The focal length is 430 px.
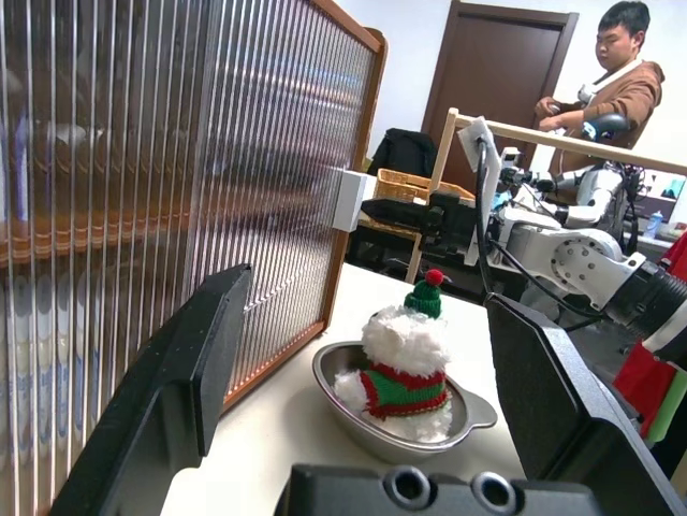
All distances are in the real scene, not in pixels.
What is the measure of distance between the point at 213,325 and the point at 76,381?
0.504 feet

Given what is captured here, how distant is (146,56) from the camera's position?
0.569 feet

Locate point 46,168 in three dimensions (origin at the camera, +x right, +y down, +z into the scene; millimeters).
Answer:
(-107, -33, 151)

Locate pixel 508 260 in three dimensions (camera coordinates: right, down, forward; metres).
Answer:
(0.147, 0.001, 0.376)

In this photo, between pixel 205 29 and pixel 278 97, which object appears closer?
pixel 205 29

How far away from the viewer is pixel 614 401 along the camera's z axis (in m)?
0.073

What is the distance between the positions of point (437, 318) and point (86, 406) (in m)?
0.250

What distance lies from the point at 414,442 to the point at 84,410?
8.39 inches

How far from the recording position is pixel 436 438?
13.22 inches

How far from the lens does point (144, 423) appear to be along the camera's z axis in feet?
0.212

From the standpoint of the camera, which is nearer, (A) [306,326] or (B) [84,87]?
(B) [84,87]

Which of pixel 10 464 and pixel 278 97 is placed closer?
pixel 10 464

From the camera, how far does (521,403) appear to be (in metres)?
0.089

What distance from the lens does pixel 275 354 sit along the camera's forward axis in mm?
394

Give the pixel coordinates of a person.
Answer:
(612, 75)

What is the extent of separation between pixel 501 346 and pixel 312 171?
265 mm

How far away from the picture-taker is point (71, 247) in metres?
0.169

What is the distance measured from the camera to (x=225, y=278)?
0.096 meters
